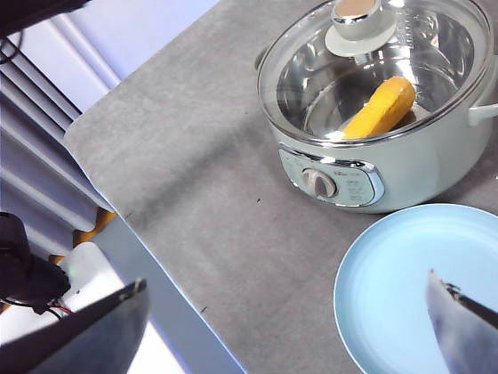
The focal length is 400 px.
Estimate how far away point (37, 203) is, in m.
1.514
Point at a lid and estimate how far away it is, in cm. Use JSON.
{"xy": [313, 89], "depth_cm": 50.0}
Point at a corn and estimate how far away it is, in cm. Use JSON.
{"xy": [389, 102], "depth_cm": 43.6}
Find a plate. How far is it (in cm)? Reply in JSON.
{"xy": [473, 248], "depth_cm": 41.1}
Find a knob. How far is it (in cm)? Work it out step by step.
Position in the image: (318, 184)
Edge pixels: (304, 181), (335, 184)
Size in the image = sqrt((335 - 304)^2 + (184 - 181)^2) = 31 px
True size ≈ 3.3 cm
Depth = focal length * true size / size in the image = 400 * 3.3 / 31 = 42.6 cm
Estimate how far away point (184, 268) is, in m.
0.517
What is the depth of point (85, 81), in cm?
144.4
